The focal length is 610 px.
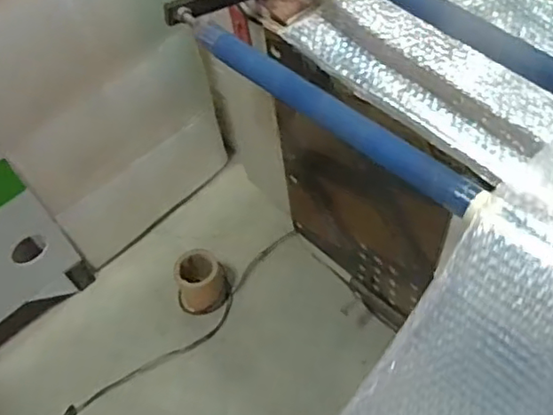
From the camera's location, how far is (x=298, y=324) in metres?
1.371

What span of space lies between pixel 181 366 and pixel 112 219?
0.385 meters

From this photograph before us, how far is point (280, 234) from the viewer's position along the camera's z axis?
1557mm

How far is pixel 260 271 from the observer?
1.516 meters

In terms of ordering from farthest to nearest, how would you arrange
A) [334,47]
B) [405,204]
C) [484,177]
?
[405,204], [334,47], [484,177]

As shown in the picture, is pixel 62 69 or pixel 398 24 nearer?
pixel 398 24

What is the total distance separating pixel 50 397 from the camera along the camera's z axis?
54.98 inches

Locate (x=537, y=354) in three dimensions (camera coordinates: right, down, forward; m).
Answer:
(0.242, 0.136, 0.554)

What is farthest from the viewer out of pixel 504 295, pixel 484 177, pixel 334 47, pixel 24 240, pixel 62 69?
pixel 24 240

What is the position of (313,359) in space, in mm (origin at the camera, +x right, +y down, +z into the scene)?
(83, 334, 1350)

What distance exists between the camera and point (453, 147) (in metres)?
0.745

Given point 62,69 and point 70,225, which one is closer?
point 62,69

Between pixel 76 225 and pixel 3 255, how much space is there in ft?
0.532

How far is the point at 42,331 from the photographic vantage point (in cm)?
152.9

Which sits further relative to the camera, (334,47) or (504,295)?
(334,47)

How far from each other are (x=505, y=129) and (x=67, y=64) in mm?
835

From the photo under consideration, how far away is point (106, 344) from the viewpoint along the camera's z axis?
1.423 m

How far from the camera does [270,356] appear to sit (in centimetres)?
137.8

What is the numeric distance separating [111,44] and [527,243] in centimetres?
94.2

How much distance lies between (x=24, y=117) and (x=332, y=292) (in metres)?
0.717

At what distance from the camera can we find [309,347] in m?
1.355

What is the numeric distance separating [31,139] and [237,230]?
1.795 ft

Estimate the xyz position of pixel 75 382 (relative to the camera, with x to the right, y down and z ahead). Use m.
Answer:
(-0.446, 0.389, 1.408)
